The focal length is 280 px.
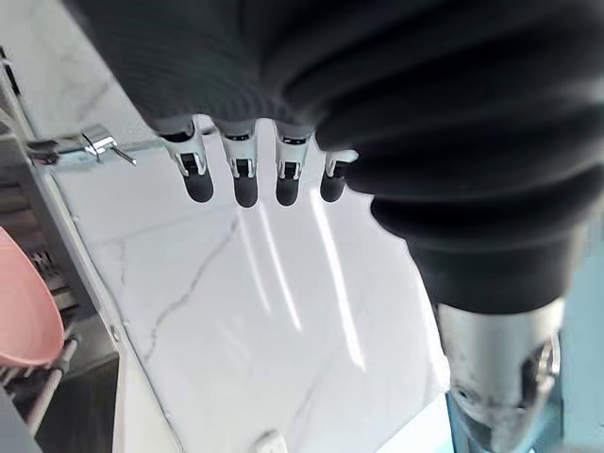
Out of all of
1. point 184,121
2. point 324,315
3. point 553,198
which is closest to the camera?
point 553,198

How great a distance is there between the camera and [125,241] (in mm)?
527

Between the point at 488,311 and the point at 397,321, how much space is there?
89.9 centimetres

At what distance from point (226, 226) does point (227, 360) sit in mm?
309

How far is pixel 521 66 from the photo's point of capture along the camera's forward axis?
4.2cm

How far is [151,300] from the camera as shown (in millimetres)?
563

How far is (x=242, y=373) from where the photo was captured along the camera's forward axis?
682 millimetres

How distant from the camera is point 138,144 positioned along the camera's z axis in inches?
20.16

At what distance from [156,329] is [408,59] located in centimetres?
66.0

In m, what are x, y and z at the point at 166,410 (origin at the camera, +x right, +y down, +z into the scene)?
(-0.308, 0.374, 0.608)

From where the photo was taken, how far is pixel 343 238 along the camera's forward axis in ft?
2.488

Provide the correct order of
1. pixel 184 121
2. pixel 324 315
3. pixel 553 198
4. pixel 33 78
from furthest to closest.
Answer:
pixel 324 315 → pixel 33 78 → pixel 184 121 → pixel 553 198

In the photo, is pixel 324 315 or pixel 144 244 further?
pixel 324 315

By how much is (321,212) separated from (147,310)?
1.418 ft

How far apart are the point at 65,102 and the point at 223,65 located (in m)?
0.563

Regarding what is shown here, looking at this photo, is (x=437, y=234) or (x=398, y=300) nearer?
(x=437, y=234)

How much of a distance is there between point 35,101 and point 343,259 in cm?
67.3

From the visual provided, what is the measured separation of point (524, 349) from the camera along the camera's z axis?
0.075 m

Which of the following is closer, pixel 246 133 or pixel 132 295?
pixel 246 133

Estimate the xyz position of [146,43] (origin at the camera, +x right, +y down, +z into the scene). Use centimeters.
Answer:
(-3.7, -4.3, 6.5)

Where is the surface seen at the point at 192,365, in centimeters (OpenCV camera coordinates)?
(-25.9, 28.5, 62.1)

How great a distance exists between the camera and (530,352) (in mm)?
75

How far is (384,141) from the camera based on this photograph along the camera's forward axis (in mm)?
62
